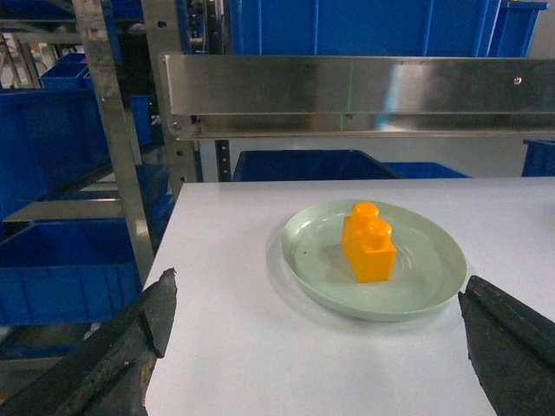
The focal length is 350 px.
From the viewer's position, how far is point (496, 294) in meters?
0.088

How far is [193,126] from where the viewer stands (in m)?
0.458

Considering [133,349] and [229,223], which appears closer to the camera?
[133,349]

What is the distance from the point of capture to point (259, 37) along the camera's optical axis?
0.407 meters

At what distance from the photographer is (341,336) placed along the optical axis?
285 mm

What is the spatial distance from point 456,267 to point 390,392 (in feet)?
0.491

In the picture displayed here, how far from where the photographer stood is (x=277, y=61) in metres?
0.417

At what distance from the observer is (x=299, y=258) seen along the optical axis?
358 millimetres

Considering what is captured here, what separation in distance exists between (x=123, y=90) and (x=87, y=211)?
22.4 cm

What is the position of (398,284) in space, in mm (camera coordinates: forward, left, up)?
(332, -106, -67)

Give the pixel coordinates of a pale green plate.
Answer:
(428, 286)

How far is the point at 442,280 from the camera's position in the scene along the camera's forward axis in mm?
336

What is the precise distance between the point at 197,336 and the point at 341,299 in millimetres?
126

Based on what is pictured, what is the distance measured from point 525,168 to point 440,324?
103.7 cm

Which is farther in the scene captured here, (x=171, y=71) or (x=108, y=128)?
(x=108, y=128)

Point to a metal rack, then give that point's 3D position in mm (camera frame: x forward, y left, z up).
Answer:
[122, 138], at (544, 252, 118)

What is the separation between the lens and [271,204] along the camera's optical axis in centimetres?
46.7

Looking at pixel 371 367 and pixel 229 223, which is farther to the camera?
pixel 229 223

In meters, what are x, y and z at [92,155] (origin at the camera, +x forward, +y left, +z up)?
(0.767, 0.422, 0.128)

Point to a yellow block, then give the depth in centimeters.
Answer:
[367,242], 32.1 centimeters
